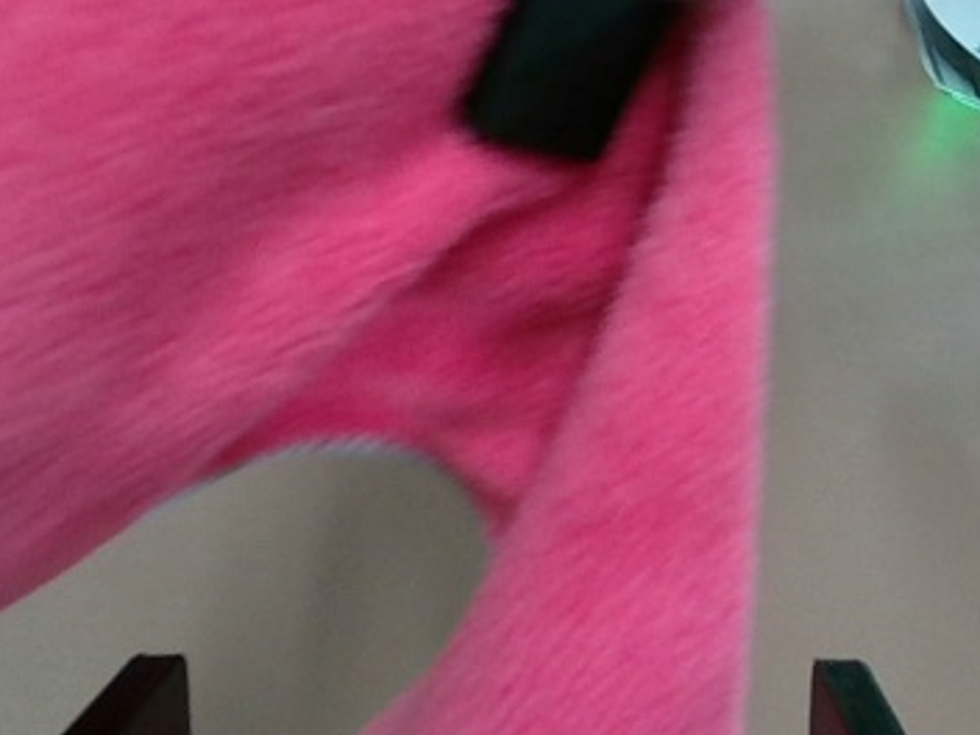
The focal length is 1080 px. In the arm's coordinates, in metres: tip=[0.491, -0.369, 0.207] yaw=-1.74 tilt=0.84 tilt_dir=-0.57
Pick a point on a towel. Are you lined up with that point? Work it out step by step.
Towel: at (591, 714)
Going straight down, the gripper lands at: (503, 684)
Offset right in the picture ≈ 0.009 m
Offset up in the picture ≈ -0.007 m
Picture right, in the arm's axes = (cos(yaw), sin(yaw)) = (cos(-1.74), sin(-1.74)) = (-0.168, -0.986)
Picture up, in the arm's axes = (-sin(yaw), cos(yaw)) = (0.986, -0.168)
Move = offset right · picture right + offset up · picture up = 0.009 · (-0.168, -0.986) + (-0.007) · (0.986, -0.168) = (-0.008, -0.008) m
Target = tip + move = (0.491, -0.369) + (-0.008, -0.008) = (0.483, -0.377) m
Length of the move = √((-0.008)² + (-0.008)²) = 0.011 m
Lined up (within 0.02 m)? 0.011 < 0.02, so yes
